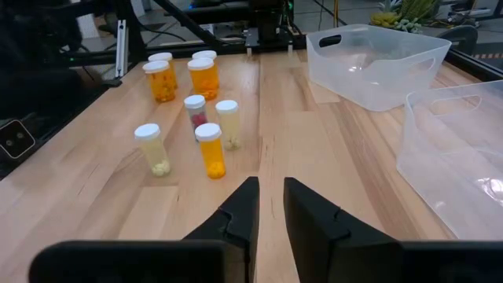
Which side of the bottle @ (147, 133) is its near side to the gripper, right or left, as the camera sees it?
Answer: right
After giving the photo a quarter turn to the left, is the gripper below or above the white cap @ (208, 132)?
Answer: above
